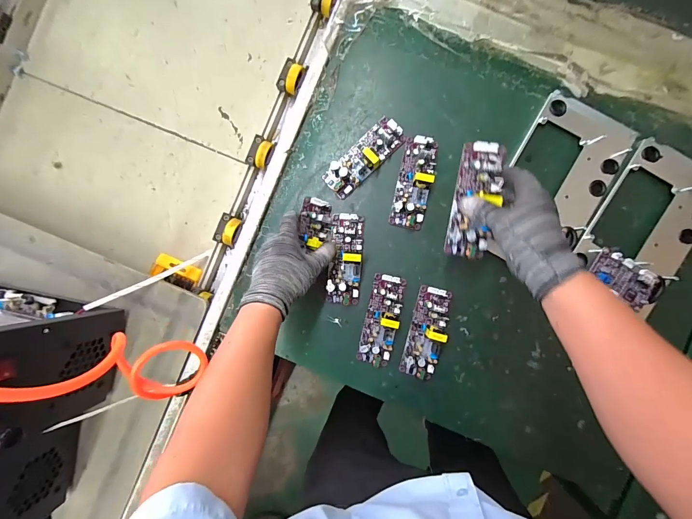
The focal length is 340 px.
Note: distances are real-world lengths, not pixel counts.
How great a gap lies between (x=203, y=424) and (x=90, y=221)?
20.93 inches

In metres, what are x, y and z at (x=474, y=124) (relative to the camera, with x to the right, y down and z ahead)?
(0.206, -0.217, 0.544)

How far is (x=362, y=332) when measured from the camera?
54.5cm

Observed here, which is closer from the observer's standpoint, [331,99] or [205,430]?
[205,430]

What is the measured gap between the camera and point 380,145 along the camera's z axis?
536 millimetres

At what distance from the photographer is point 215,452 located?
32.0 cm

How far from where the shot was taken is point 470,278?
54.3 centimetres

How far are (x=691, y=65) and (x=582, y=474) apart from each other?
2.290 ft

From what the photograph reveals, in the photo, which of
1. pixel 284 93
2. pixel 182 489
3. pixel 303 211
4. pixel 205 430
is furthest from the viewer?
pixel 284 93

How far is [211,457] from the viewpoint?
31.7 centimetres

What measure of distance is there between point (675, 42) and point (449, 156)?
0.399 metres

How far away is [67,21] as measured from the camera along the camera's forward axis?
0.651 m

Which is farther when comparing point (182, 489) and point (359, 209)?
point (359, 209)

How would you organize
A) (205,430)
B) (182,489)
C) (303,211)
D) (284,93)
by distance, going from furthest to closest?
1. (284,93)
2. (303,211)
3. (205,430)
4. (182,489)

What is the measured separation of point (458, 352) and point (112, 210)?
0.684 metres

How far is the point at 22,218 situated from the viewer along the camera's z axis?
635mm

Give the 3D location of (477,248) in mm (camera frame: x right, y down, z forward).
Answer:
(174, -15, 449)

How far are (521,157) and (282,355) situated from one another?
1.631 ft

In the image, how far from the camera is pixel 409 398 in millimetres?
546

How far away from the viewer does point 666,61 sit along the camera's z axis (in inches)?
20.98

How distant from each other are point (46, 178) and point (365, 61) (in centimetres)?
63.7

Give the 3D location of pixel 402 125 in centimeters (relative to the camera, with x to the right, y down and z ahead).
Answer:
(9.2, -21.8, 55.0)

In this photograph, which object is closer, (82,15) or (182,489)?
(182,489)
